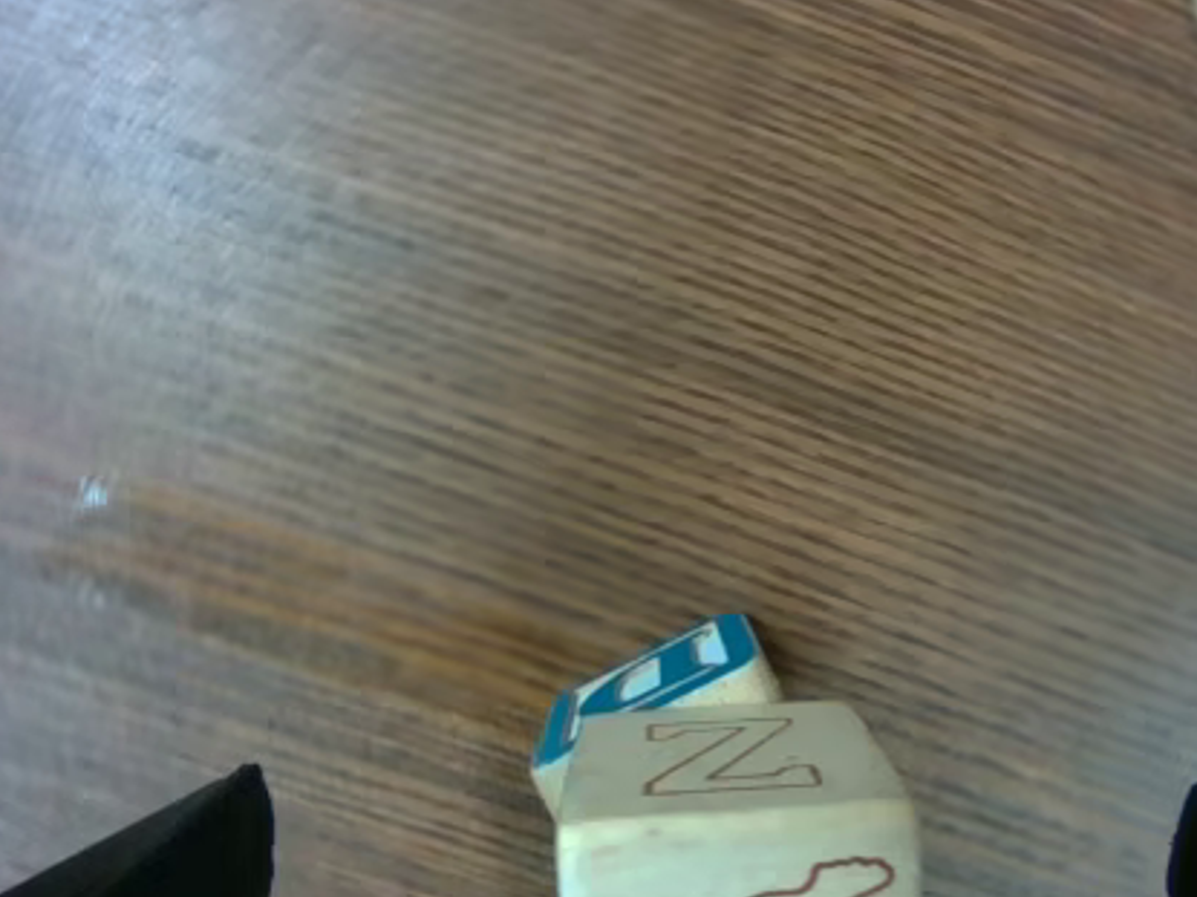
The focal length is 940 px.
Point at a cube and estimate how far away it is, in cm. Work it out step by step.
Position in the image: (739, 858)
Edge pixels: (558, 855), (918, 855)
Apparent span = 918 - 558 = 360 px
Real span ≈ 3.2 cm
Depth = focal length * real span / apparent span = 940 * 3.2 / 360 = 8.4 cm
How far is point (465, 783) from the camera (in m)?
0.14
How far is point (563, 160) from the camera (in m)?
0.13
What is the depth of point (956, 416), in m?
0.14
